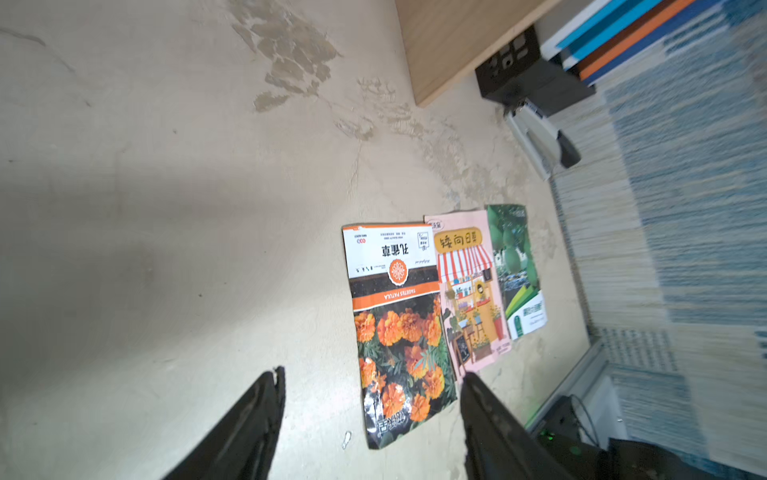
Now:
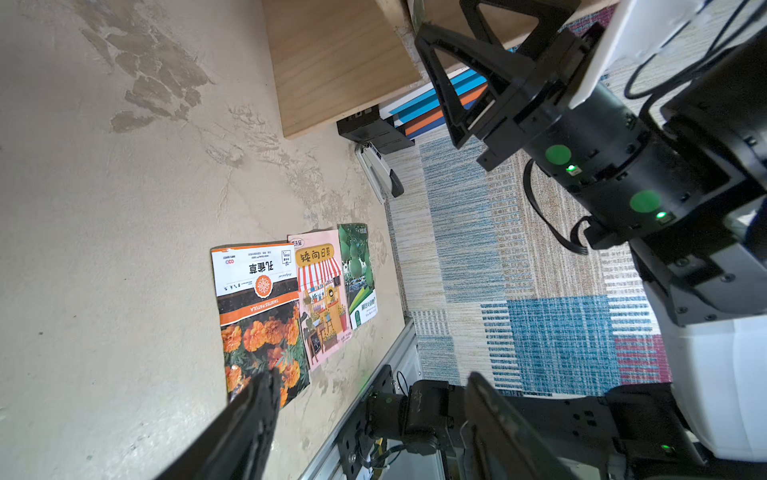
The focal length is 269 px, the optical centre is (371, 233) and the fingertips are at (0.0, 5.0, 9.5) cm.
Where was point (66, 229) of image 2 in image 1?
[219, 201]
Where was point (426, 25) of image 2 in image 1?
out of view
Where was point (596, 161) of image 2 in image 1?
out of view
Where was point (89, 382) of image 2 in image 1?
[235, 349]
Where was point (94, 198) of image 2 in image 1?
[240, 173]
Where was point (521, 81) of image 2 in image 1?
out of view
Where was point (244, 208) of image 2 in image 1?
[375, 184]
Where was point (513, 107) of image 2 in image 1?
out of view
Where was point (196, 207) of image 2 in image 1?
[327, 182]
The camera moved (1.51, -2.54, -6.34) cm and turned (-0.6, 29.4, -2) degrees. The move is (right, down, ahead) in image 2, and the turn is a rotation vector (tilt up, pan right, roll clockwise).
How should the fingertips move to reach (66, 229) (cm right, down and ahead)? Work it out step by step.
Same point in image 1: (219, 201)
Lens distortion: small
With the camera's turn undone = (219, 201) rotated by (0.6, -29.4, 2) degrees = (-72, 163)
Disparity in x = -72 − 66 = -138 px
Pixels from centre = -72 − 371 = -443 px
Depth = (focal length × move right − pixels from centre × move ahead) ÷ disparity = (269 × 1.51 − (-443) × (-6.34)) ÷ (-138) = (406.19 − 2808.62) ÷ (-138) = -2402.43 ÷ (-138) = 17.4 cm
Right of the camera = (x − centre x) × depth ÷ focal length = (66 − 371) × 17.4 ÷ 269 = -19.7 cm
Down from the camera = (y − centre y) × depth ÷ focal length = (229 − 233) × 17.4 ÷ 269 = -0.3 cm
From the fingertips = (right, down, depth) − fingertips = (-19.7, -0.3, 17.4) − (0.0, 5.0, 9.5) = (-19.7, -5.3, 7.9) cm
If I closed now, would that point be between the fingertips? no
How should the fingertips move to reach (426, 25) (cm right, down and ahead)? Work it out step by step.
Same point in image 1: out of view, so can't triangulate
Estimated depth ≈ 17.7 cm
Right of the camera ≈ 3.7 cm
Down from the camera ≈ -12.9 cm
From the fingertips = (right, down, depth) − fingertips = (3.7, -12.9, 17.7) − (0.0, 5.0, 9.5) = (3.7, -17.9, 8.2) cm
If I closed now, would that point be between the fingertips? no
